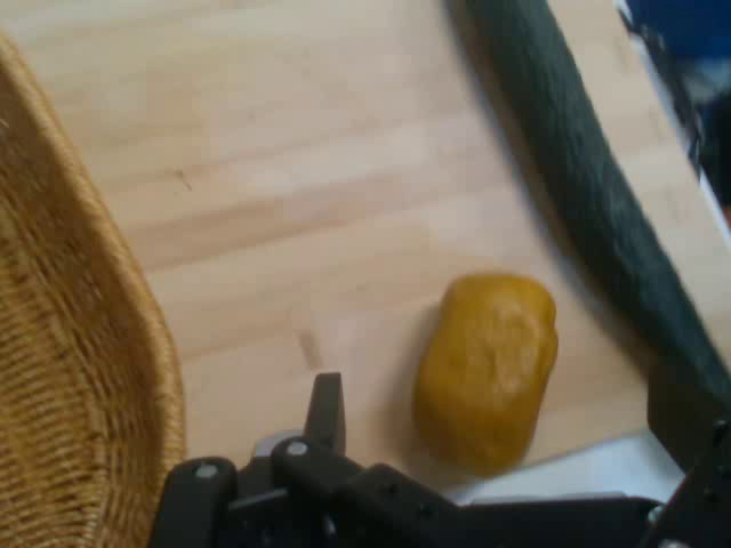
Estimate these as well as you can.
Guess how far the point at (x=225, y=290) is from the lens. (in m)
Answer: 0.325
In this picture, how far from the camera is the point at (x=271, y=193)? (in m)
Answer: 0.339
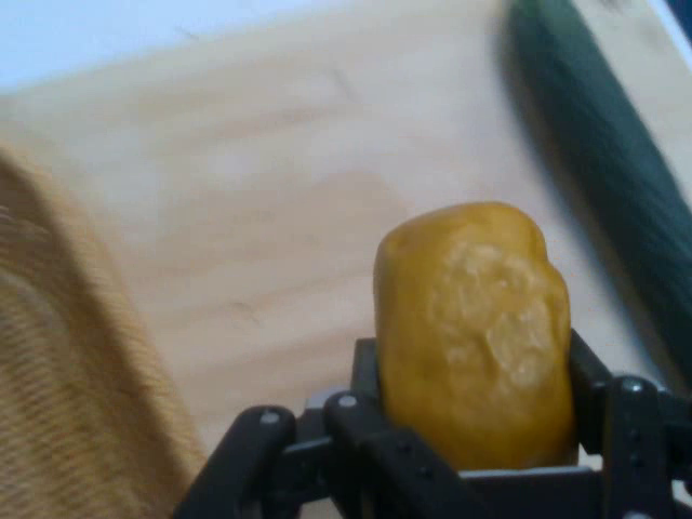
Guess how far the point at (x=304, y=480) is from the lens. (in m)
Answer: 0.131
In this picture, how far from the camera is the point at (x=193, y=388)? (in m)
Answer: 0.296
